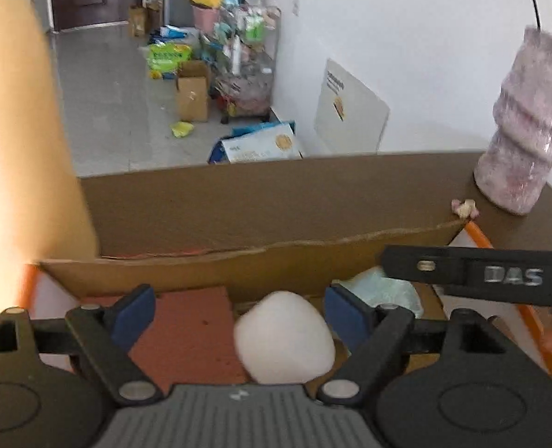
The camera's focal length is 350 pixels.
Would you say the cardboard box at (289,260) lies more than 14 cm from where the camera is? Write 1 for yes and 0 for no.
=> 1
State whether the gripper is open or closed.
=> Open
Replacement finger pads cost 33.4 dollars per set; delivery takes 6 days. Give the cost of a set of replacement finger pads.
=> 33.4 dollars
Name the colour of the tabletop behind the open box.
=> Dark brown
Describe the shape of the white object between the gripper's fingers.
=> Round, like a ball
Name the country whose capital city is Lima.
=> Lima is the capital of Peru.
